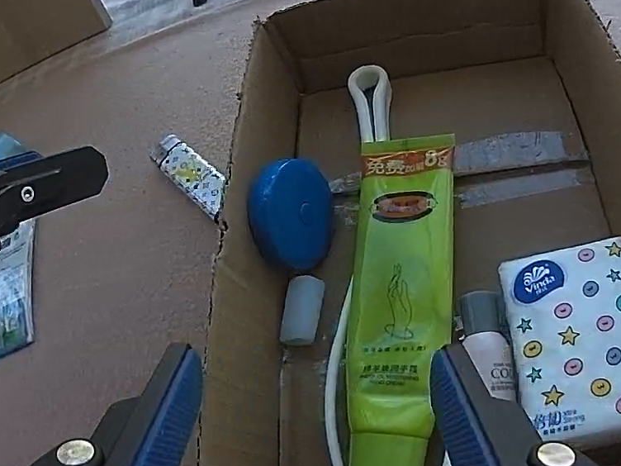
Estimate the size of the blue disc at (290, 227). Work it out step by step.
True size ~ 5.1 cm
Opposite edges: (290, 159), (290, 268)
Size in the image = 268 - 159 = 109 px
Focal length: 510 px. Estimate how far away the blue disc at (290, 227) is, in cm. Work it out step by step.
Distance from the camera = focal length * true size / size in the image = 510 * 5.1 / 109 = 23.9 cm
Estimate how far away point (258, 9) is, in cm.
38.8
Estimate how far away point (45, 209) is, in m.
0.157
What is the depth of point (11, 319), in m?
0.295
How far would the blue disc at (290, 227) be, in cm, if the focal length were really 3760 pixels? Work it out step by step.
Distance from the camera = focal length * true size / size in the image = 3760 * 5.1 / 109 = 175.9 cm
